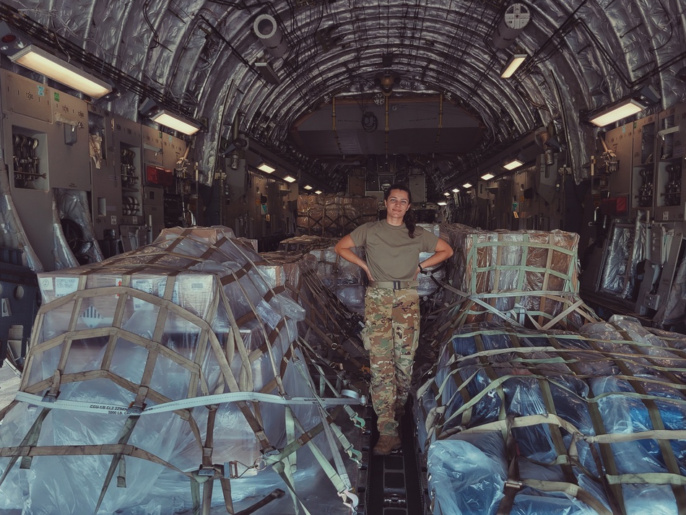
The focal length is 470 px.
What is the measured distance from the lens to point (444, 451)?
7.57 ft

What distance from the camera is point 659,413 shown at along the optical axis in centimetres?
251

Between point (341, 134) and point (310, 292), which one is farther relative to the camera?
point (341, 134)

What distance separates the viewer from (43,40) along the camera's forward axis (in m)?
5.54

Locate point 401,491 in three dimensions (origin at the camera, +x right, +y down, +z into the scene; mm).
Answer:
(411, 1632, 3269)

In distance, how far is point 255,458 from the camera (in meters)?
2.80

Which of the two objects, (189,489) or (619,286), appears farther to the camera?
(619,286)

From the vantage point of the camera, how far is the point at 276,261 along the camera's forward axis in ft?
19.6

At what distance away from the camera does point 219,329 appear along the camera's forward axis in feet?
9.93

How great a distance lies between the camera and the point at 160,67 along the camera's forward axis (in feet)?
27.5

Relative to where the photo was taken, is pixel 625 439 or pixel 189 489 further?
pixel 189 489

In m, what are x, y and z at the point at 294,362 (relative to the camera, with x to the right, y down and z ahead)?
(-0.38, 0.81, 3.61)

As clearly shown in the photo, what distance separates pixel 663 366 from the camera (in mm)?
3200

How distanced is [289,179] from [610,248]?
1232cm

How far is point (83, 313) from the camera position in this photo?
2874mm

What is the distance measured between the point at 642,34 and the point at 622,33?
32 centimetres

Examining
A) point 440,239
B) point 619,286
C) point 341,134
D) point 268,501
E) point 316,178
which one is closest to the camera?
point 268,501

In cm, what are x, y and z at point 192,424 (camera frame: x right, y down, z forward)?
(-85, 94, 263)

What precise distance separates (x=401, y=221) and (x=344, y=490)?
2.17 m

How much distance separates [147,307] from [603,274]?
864 centimetres

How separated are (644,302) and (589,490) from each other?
653 cm

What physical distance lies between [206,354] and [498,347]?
2.18 m

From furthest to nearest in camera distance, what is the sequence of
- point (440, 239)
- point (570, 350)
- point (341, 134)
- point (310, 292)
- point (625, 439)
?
point (341, 134)
point (310, 292)
point (440, 239)
point (570, 350)
point (625, 439)
